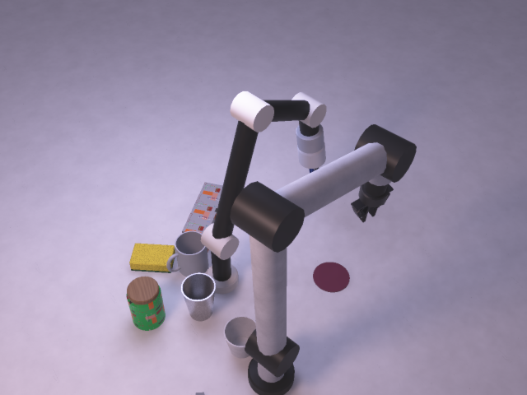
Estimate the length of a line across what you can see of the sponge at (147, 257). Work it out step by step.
Real size ≈ 10.3 cm
Opposite edges: (131, 256), (168, 259)
Size in the image = sqrt((168 - 131)^2 + (259 - 256)^2) = 37 px
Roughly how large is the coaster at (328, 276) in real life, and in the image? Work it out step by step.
Real size ≈ 10.0 cm
Opposite edges: (313, 276), (349, 276)
Size in the image = 349 - 313 = 36 px
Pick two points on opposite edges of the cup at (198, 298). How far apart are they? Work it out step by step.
Real size ≈ 12.1 cm
Opposite edges: (198, 273), (198, 320)
Size in the image = 320 - 273 = 47 px
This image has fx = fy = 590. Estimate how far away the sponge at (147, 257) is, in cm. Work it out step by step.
Distance = focal length * real size / size in the image = 590 * 10.3 / 37 = 164.2 cm
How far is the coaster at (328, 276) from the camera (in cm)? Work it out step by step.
Distance = focal length * real size / size in the image = 590 * 10.0 / 36 = 163.9 cm
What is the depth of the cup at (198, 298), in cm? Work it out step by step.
Distance = focal length * real size / size in the image = 590 * 12.1 / 47 = 151.9 cm
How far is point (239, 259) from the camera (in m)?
1.682
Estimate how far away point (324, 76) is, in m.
2.315
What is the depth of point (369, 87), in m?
2.269
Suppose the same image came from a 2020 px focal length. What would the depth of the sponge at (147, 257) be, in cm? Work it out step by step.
Distance = focal length * real size / size in the image = 2020 * 10.3 / 37 = 562.3 cm
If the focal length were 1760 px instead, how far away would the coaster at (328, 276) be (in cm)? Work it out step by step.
Distance = focal length * real size / size in the image = 1760 * 10.0 / 36 = 488.9 cm
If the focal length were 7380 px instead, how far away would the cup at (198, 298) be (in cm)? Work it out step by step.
Distance = focal length * real size / size in the image = 7380 * 12.1 / 47 = 1900.0 cm
